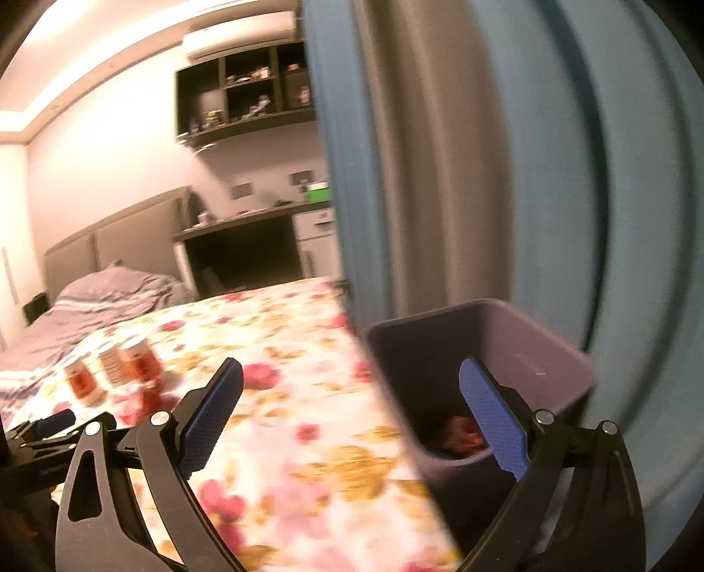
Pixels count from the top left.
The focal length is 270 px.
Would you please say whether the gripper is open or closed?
The gripper is open, with its fingers spread well apart.
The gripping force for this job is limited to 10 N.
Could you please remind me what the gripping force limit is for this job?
It is 10 N.
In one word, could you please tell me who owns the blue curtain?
Unknown
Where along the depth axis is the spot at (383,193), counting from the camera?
Around 56.8 cm.
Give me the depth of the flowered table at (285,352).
Around 40.6 cm.
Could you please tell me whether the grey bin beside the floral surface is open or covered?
The grey bin is open at the top, with no lid on it.
